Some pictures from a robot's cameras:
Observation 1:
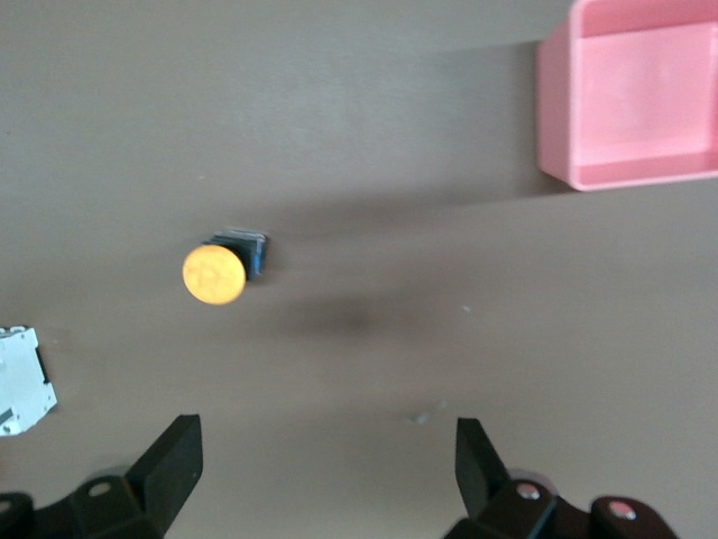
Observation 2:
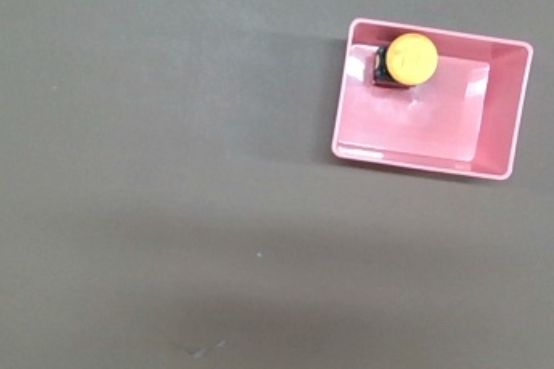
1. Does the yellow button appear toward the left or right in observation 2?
Right.
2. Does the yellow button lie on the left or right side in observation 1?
Left.
